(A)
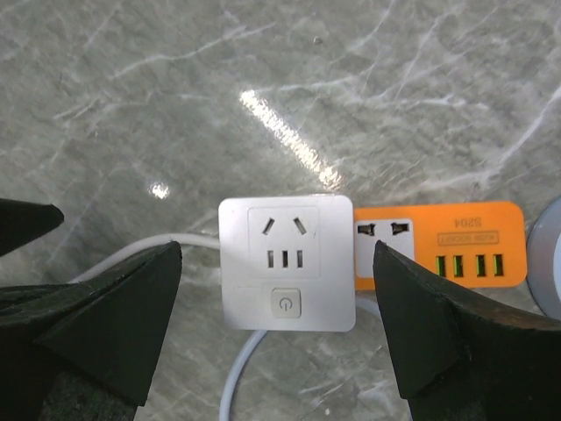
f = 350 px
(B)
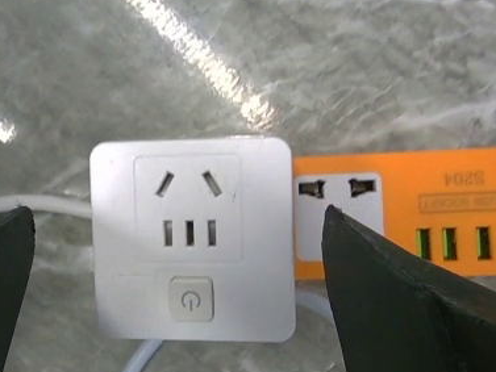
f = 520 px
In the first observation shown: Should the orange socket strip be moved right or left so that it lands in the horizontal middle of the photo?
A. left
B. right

A.

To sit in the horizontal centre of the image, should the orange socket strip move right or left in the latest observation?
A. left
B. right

A.

